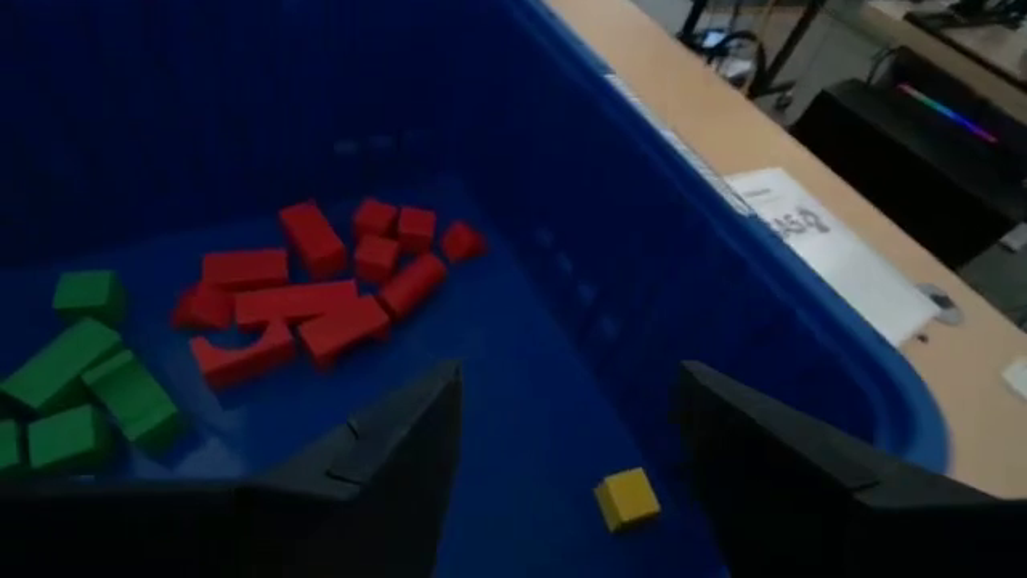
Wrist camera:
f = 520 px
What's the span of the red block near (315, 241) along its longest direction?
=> 6.9cm
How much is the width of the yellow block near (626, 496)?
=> 3.8cm
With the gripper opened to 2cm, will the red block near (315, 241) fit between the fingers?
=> no
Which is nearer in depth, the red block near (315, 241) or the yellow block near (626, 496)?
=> the yellow block
